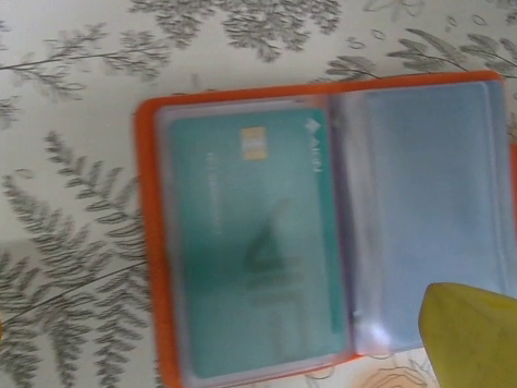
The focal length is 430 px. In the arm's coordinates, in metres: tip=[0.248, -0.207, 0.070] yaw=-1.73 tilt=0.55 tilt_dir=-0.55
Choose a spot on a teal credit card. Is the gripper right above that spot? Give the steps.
Teal credit card: pixel (245, 240)
Where the gripper would land: (176, 266)
Gap right in the image ≈ 0.023 m
Gap up in the image ≈ 0.008 m
Image right, in the arm's axes = (cos(yaw), sin(yaw)) = (cos(-1.73), sin(-1.73)) = (-0.159, -0.987)
Image up, in the arm's axes = (-sin(yaw), cos(yaw)) = (0.987, -0.159)
Move = gap right × image right + gap up × image up = 0.023 × (-0.159, -0.987) + 0.008 × (0.987, -0.159) = (0.004, -0.024) m
Target = tip + move = (0.248, -0.207) + (0.004, -0.024) = (0.252, -0.231) m
Distance to move = √(0.004² + (-0.024)²) = 0.024 m
Lined up (within 0.02 m)? 0.024 ≥ 0.02, so no
